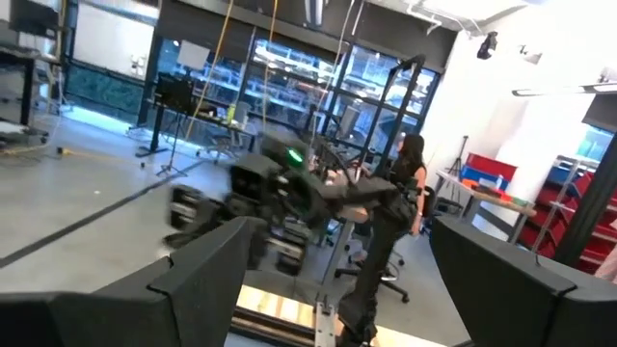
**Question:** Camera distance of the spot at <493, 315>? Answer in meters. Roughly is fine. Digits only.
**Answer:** 0.08

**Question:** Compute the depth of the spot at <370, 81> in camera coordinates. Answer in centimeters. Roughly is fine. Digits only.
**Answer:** 376

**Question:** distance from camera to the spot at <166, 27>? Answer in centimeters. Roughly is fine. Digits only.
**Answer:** 360

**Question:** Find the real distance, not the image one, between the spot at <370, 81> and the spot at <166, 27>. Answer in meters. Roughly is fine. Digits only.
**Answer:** 2.48

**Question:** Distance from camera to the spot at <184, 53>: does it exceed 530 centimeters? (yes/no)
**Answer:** no

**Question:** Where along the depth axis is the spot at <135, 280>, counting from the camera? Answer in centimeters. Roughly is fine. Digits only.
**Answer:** 6

